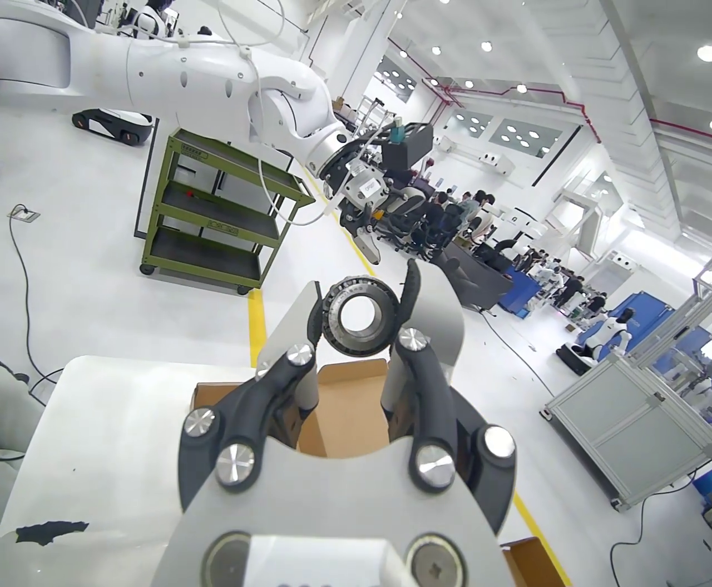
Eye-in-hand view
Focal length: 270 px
1. So how far away from us is the spot at pixel (263, 249) in this picture? (Unit: cm) A rough figure will do. Answer in JSON.
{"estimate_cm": 191}
2. Could you figure out which of the spot at pixel (248, 222) and the spot at pixel (545, 417) is farther away? Answer in JSON.
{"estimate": "spot at pixel (545, 417)"}
3. How far are the spot at pixel (306, 227) and the spot at pixel (545, 417) from each other? (Unit: cm) A rough figure will do. Answer in JSON.
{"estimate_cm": 288}
4. Let me know the depth of the spot at pixel (551, 157). (Unit: cm) A rough figure will do. Answer in JSON.
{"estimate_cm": 554}
5. camera to the spot at pixel (306, 227) distance pls
(Unit: cm) A rough figure will do. Answer in JSON.
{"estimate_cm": 288}
